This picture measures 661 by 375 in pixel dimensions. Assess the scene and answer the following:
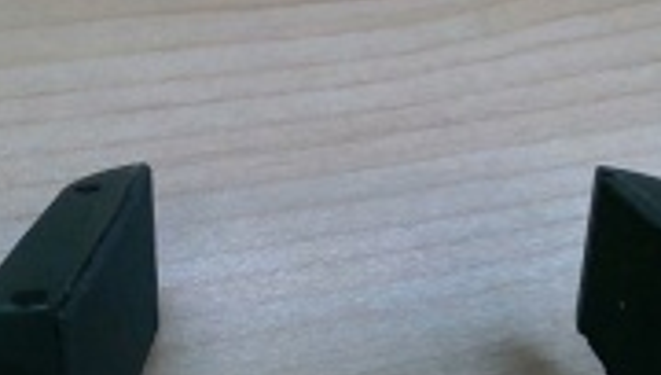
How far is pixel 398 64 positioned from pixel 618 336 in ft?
0.217

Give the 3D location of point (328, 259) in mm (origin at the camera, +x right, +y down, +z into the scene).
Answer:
(0, 11, 122)

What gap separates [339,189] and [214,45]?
35 mm

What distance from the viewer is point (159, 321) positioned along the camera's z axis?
4.47 inches

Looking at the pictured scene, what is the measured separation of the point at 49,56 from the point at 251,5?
3.7cm

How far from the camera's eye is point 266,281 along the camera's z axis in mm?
119

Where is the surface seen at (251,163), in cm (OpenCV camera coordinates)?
(-1.3, -0.4, 12.8)

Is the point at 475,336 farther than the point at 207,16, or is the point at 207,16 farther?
the point at 207,16

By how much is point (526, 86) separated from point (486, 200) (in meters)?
0.025

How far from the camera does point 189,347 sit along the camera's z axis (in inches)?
4.44

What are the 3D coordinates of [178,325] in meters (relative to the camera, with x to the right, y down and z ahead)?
(-0.022, 0.020, 0.114)

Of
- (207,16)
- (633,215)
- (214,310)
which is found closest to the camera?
(633,215)

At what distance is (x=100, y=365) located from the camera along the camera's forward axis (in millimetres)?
75

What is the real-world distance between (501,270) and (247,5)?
6.5 cm

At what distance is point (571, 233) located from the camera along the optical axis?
129 mm

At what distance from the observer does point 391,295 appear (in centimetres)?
12.0

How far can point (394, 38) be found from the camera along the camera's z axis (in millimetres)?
144

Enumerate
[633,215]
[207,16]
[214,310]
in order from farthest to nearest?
[207,16] > [214,310] > [633,215]

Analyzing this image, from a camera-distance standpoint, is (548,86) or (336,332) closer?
(336,332)

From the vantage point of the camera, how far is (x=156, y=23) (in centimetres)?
14.0

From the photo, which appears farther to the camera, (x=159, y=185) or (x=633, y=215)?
(x=159, y=185)

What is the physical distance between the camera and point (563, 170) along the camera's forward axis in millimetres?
134

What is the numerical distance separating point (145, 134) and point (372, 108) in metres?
0.038
